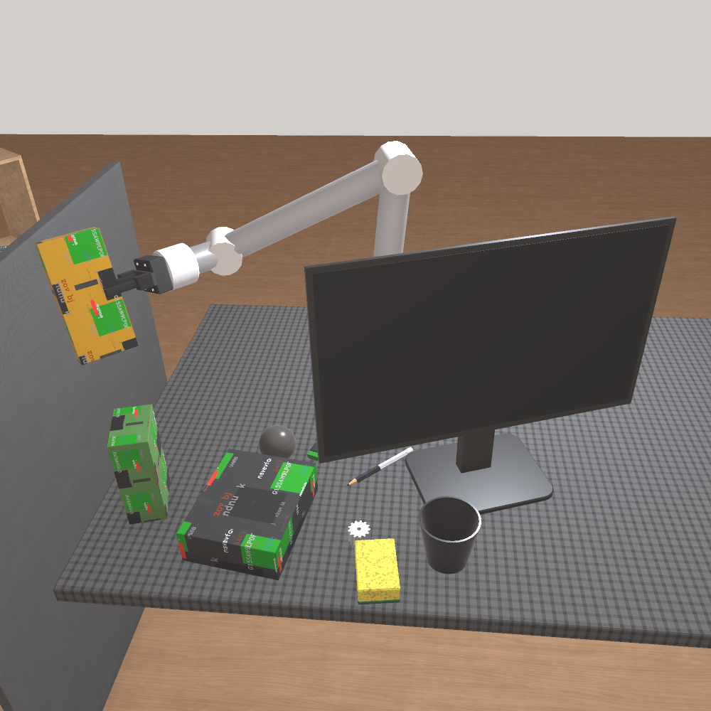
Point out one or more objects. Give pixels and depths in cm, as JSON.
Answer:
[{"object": "box", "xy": [84, 294], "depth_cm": 109.0}]

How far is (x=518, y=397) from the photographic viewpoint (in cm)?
111.3

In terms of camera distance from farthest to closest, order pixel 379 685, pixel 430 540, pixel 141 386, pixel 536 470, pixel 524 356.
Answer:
1. pixel 141 386
2. pixel 379 685
3. pixel 536 470
4. pixel 524 356
5. pixel 430 540

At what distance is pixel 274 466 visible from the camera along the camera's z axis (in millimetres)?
1141

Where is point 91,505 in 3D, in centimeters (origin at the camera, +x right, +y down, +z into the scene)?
(-56.6, 32.1, 148.0)

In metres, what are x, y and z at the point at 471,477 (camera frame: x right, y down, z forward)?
(0.198, 0.209, 1.182)

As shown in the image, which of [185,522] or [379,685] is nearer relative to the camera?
[185,522]

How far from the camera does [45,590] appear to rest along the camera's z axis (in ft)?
4.296

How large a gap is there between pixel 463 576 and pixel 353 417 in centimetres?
28.7

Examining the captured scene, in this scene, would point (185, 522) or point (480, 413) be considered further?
point (480, 413)

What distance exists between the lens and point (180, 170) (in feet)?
15.340

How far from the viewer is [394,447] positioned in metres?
1.105

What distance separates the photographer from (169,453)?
126.7cm

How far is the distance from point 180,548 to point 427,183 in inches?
143.79

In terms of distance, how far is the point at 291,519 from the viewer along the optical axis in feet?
3.453

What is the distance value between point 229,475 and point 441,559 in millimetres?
368

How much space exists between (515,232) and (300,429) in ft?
8.847

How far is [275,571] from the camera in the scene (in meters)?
1.015
